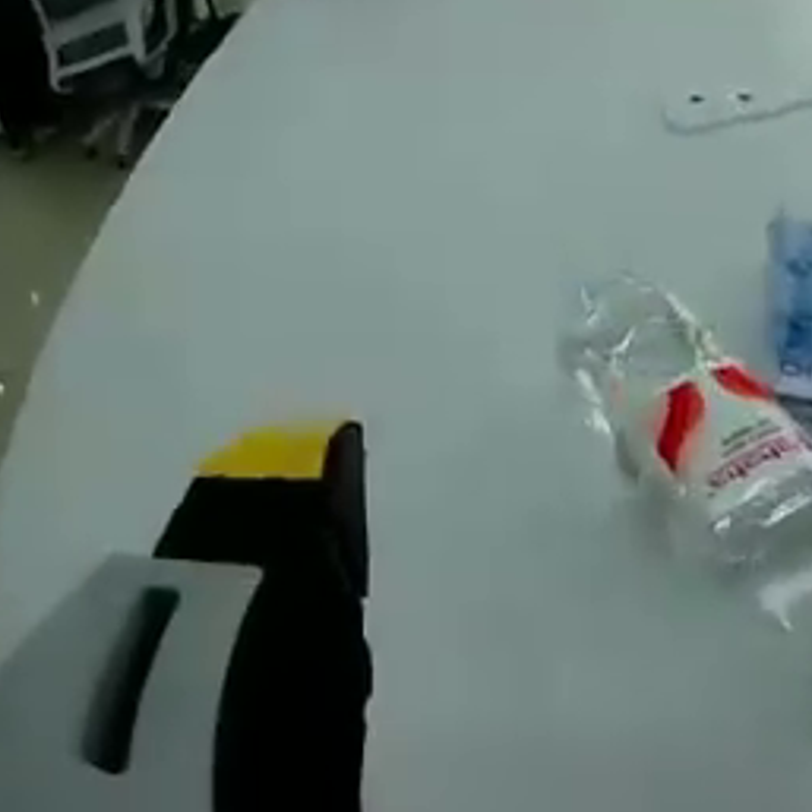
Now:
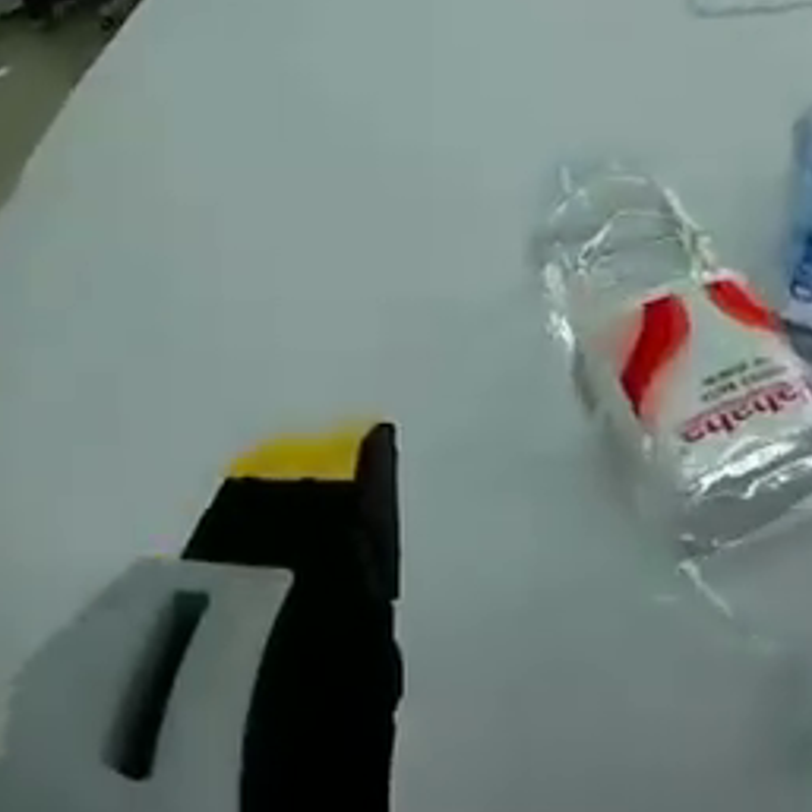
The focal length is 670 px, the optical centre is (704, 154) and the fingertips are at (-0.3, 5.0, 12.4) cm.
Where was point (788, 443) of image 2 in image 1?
[790, 483]
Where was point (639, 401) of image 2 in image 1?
[674, 463]
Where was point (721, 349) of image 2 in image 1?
[731, 417]
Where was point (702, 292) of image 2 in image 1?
[710, 377]
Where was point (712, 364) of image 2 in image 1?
[725, 430]
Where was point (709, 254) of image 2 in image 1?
[712, 346]
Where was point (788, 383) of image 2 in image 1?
[785, 438]
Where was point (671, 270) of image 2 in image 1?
[683, 362]
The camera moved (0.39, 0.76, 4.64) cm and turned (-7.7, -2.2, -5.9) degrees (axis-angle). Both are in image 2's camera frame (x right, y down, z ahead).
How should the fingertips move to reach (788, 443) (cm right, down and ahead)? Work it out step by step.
Match in image 1: (790, 483)
Lens distortion: too large to triangulate
Estimated depth ~ 13.0 cm
Right of the camera ~ 1.8 cm
Down from the camera ~ 6.0 cm
From the fingertips = (right, down, depth) - fingertips = (1.8, 6.0, 13.0) - (-0.3, 5.0, 12.4) = (2.1, 1.0, 0.6) cm
Between the fingers? maybe
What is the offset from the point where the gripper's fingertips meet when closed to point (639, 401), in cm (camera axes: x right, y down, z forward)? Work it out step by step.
Match in image 1: (674, 463)
Lens distortion: too large to triangulate
Estimated depth ~ 13.9 cm
Right of the camera ~ -1.4 cm
Down from the camera ~ 5.4 cm
From the fingertips = (right, down, depth) - fingertips = (-1.4, 5.4, 13.9) - (-0.3, 5.0, 12.4) = (-1.1, 0.4, 1.5) cm
Between the fingers? maybe
